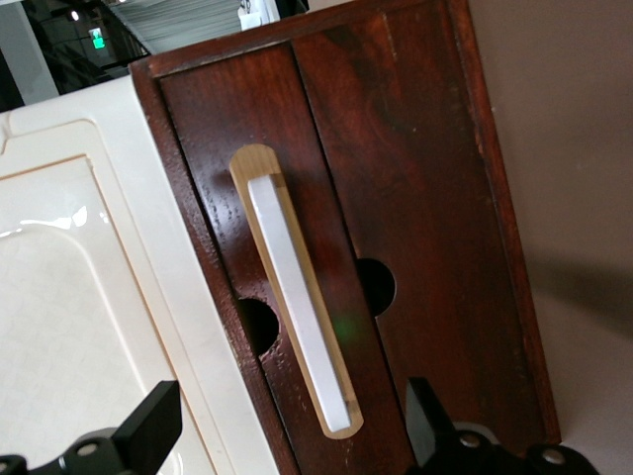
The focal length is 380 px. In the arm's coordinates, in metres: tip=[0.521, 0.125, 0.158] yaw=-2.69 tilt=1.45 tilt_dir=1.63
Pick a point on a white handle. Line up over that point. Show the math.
White handle: pixel (297, 301)
Where the gripper would land: (631, 247)
Offset right in the picture ≈ -0.031 m
Offset up in the picture ≈ -0.047 m
Picture right, in the arm's axes = (cos(yaw), sin(yaw)) = (cos(-2.69), sin(-2.69)) = (-0.900, -0.436)
Picture up, in the arm's axes = (-sin(yaw), cos(yaw)) = (0.436, -0.900)
Move = offset right × picture right + offset up × picture up = -0.031 × (-0.900, -0.436) + (-0.047) × (0.436, -0.900) = (0.007, 0.056) m
Target = tip + move = (0.521, 0.125) + (0.007, 0.056) = (0.528, 0.181) m
Distance to move = √(0.007² + 0.056²) = 0.056 m
Lined up before the move (within 0.02 m)? 0.056 ≥ 0.02, so no
